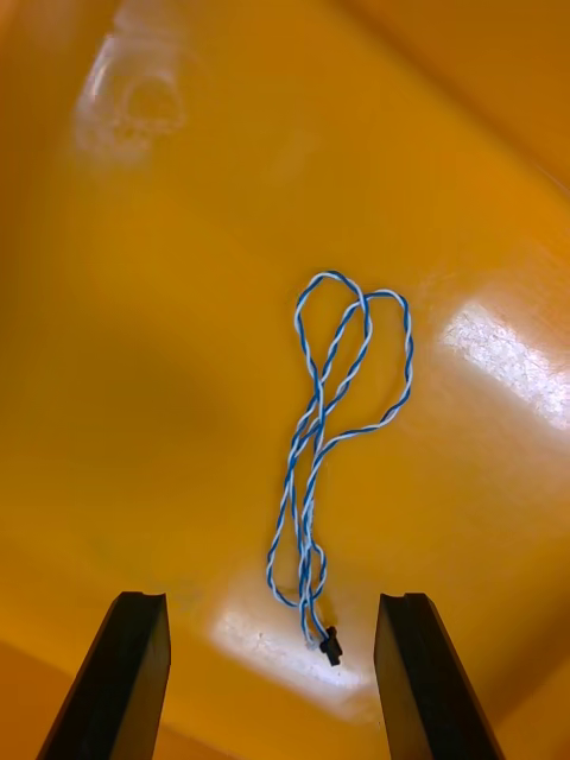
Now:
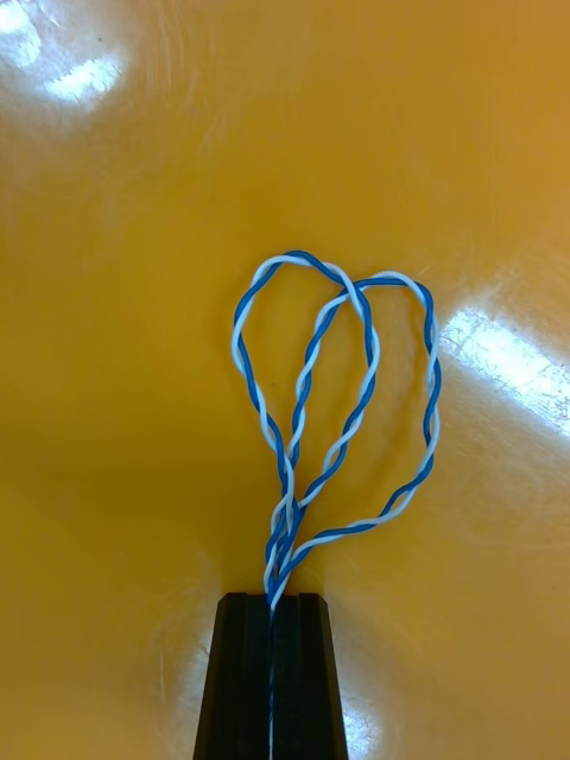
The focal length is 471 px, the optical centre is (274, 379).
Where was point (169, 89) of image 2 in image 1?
[243, 180]
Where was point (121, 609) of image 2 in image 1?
[204, 474]
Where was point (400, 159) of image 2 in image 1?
[367, 216]
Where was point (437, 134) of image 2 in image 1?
[387, 203]
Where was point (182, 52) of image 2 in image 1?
[251, 161]
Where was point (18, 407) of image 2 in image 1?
[153, 352]
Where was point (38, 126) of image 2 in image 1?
[173, 199]
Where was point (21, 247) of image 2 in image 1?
[160, 263]
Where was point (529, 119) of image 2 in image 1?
[437, 194]
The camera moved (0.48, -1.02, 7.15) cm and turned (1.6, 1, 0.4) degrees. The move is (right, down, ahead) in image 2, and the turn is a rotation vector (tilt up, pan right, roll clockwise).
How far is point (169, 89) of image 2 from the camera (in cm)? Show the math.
In image 1: (243, 180)
Lens distortion: small
Without the rotation = (243, 180) rotated by (-1.6, -1, -0.4) degrees = (234, 195)
Shift in y = 195 − 89 = 106 px
Pixels from centre = 195 − 379 = -184 px
Depth = (focal length × move down − pixels from centre × move ahead) ÷ shift = (471 × (-1.02) − (-184) × 7.15) ÷ 106 = (-480.42 − (-1315.6)) ÷ 106 = 835.18 ÷ 106 = 7.9 cm
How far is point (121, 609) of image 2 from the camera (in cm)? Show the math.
In image 1: (204, 474)
Lens distortion: small
Without the rotation = (204, 474) rotated by (-1.6, -1, -0.4) degrees = (196, 489)
Shift in y = 489 − 609 = -120 px
Pixels from centre = 489 − 379 = 110 px
Depth = (focal length × move down − pixels from centre × move ahead) ÷ shift = (471 × (-1.02) − 110 × 7.15) ÷ (-120) = (-480.42 − 786.5) ÷ (-120) = -1266.92 ÷ (-120) = 10.6 cm
